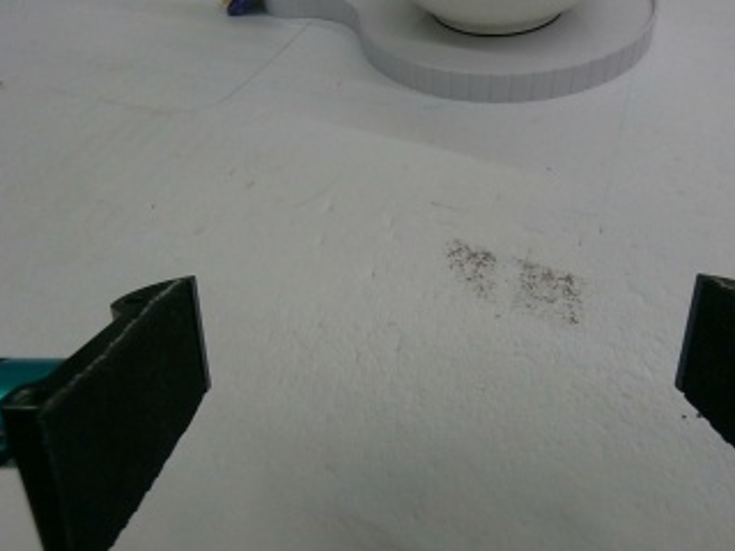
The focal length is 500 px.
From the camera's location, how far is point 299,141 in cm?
24.5

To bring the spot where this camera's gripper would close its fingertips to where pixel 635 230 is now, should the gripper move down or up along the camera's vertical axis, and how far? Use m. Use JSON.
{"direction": "up", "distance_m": 0.023}

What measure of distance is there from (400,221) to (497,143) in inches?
2.54

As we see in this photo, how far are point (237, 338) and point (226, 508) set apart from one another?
56mm

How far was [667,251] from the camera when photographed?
0.18m

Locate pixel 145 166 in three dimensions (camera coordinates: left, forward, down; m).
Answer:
(0.108, 0.248, -0.053)

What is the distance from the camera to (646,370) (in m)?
0.15

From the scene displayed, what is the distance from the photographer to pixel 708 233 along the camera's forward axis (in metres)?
0.18

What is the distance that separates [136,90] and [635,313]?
290 millimetres

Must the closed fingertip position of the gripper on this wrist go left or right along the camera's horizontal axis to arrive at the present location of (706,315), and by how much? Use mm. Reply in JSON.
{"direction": "right", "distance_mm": 45}

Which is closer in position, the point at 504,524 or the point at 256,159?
the point at 504,524

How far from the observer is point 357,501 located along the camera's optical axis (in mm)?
137

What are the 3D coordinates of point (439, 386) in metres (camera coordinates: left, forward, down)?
(-0.023, 0.155, 0.035)

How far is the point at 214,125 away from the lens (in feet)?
0.86

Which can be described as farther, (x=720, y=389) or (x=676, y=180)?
(x=676, y=180)

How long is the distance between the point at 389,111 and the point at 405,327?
13.0 centimetres

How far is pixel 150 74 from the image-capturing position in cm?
30.9

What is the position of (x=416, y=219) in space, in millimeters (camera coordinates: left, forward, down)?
(-20, 202, -23)

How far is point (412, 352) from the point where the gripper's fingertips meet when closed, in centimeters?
5.5

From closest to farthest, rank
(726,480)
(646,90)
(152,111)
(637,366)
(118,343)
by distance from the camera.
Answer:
(118,343), (726,480), (637,366), (646,90), (152,111)

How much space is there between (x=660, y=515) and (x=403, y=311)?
9.4 centimetres

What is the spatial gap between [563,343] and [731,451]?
5.2 centimetres

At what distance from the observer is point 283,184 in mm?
226

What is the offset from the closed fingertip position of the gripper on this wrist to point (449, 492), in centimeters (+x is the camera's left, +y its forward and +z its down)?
(-0.9, 2.3, 5.3)

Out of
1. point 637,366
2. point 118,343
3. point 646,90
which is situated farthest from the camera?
point 646,90

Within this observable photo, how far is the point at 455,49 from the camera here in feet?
0.84
